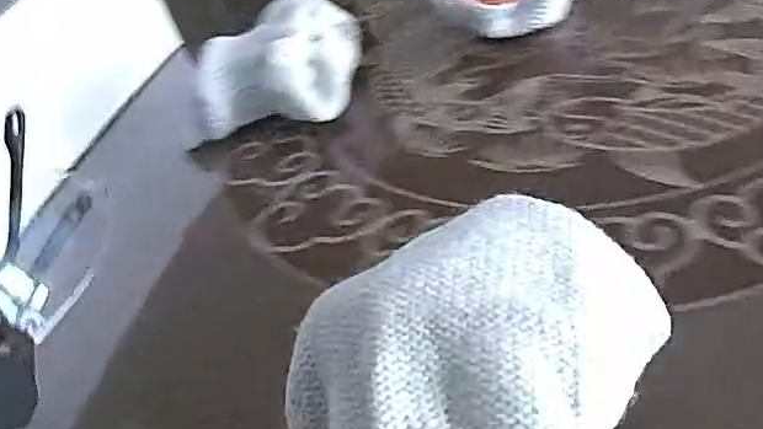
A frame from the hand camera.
The estimated width of the white knit glove seen at x=294, y=65 is 7.6 cm.
